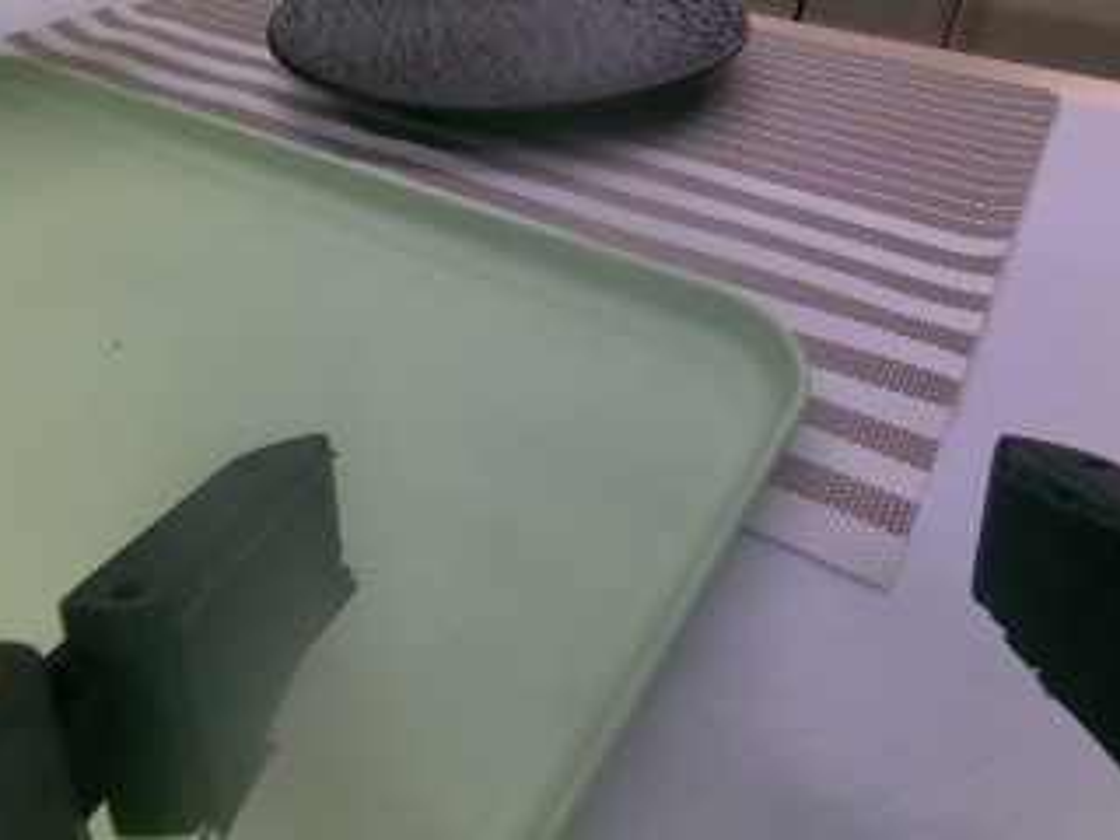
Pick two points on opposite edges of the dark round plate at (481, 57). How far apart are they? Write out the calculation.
Real span ≈ 18.1 cm
Opposite edges: (278, 56), (729, 56)
Apparent span = 729 − 278 = 451 px
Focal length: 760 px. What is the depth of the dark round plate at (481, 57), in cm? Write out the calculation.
Distance = focal length × real span / apparent span = 760 × 18.1 / 451 = 30.5 cm
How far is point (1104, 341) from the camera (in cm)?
21.1
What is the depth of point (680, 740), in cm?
13.5
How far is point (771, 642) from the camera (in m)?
0.148
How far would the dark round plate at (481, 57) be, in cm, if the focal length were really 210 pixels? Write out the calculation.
Distance = focal length × real span / apparent span = 210 × 18.1 / 451 = 8.4 cm
